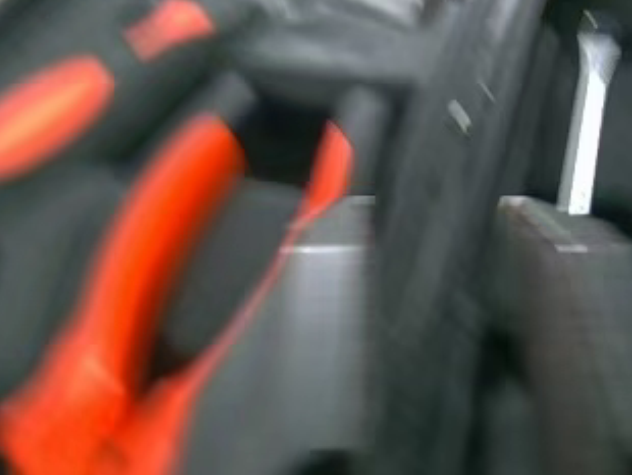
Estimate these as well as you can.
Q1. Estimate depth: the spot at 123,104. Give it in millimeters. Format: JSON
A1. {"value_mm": 188}

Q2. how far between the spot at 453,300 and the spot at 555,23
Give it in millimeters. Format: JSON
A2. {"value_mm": 89}

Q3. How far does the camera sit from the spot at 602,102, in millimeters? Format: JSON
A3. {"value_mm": 180}

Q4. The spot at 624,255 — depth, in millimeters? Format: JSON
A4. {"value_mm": 77}

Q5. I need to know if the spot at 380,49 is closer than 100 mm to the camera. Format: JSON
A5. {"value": false}

